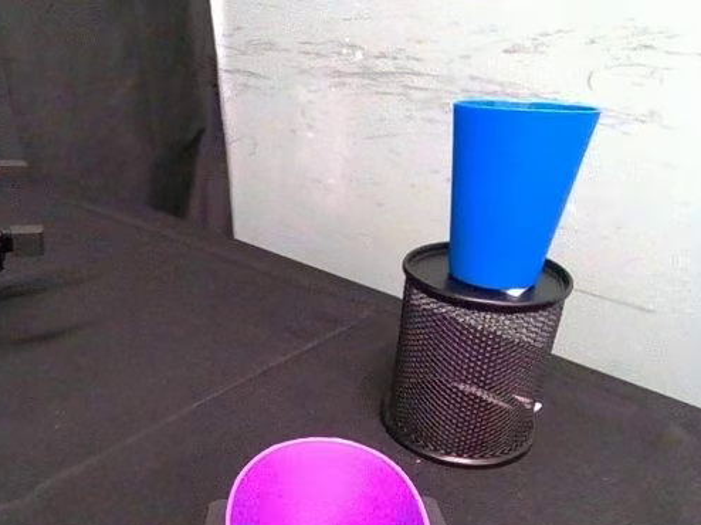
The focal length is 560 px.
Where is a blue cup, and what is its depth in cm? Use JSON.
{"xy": [517, 149], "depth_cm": 23.5}
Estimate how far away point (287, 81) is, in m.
0.868
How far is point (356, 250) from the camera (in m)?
0.879
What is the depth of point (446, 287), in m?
0.272
